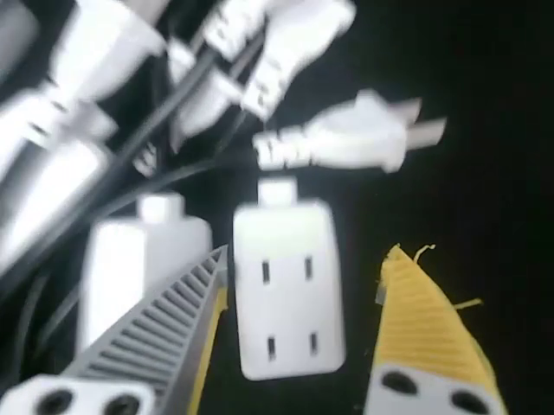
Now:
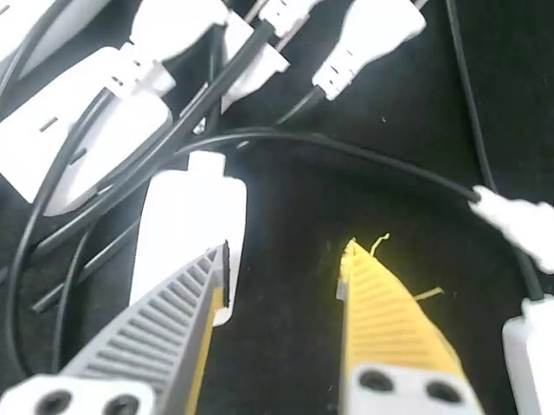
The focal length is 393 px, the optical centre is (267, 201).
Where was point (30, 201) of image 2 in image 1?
out of view
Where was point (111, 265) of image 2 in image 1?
[74, 317]
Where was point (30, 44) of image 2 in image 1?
out of view
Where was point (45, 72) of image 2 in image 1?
out of view
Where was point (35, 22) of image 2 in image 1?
out of view
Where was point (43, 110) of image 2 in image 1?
out of view
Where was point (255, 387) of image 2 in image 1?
out of view
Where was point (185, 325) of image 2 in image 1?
on the gripper
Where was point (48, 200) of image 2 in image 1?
out of view
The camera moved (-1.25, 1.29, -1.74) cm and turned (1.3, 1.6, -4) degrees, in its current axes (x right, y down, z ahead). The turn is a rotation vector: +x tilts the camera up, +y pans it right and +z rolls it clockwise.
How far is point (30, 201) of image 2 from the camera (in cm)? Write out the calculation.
In image 1: out of view, so can't triangulate
Depth ≈ 11.6 cm
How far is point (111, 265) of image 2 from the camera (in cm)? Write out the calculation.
In image 1: (74, 317)
Lens distortion: small
Without the rotation = (74, 317) rotated by (-1.3, -1.6, 4) degrees = (51, 314)
Shift in x = 51 - 111 = -60 px
Pixels from centre = 51 - 267 = -216 px
Depth = (focal length × move right - pixels from centre × move ahead) / shift = (393 × (-1.25) - (-216) × (-1.74)) / (-60) = (-491.25 - 375.84) / (-60) = -867.09 / (-60) = 14.5 cm
